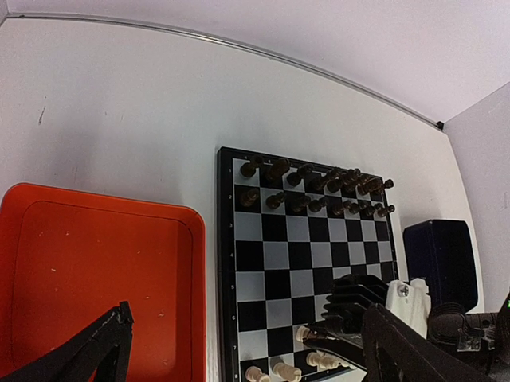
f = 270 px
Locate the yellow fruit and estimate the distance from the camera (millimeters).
Yellow fruit not found
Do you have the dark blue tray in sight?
Yes
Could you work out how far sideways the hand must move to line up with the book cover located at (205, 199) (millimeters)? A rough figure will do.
No book cover in this image
